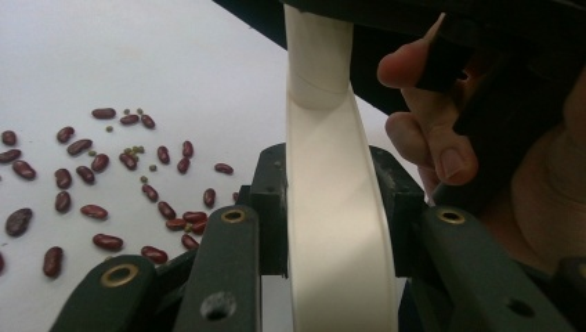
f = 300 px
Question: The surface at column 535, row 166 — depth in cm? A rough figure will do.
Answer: Around 11 centimetres

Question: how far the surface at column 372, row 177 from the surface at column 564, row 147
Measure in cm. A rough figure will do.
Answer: Around 6 centimetres

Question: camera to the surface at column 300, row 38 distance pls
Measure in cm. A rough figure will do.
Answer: Around 9 centimetres

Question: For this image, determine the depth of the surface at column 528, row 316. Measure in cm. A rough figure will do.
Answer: Around 5 centimetres

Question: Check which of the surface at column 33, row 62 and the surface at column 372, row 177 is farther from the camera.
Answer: The surface at column 33, row 62

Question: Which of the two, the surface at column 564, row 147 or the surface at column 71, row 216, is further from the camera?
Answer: The surface at column 71, row 216

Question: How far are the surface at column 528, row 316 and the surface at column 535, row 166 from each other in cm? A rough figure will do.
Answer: Around 9 centimetres

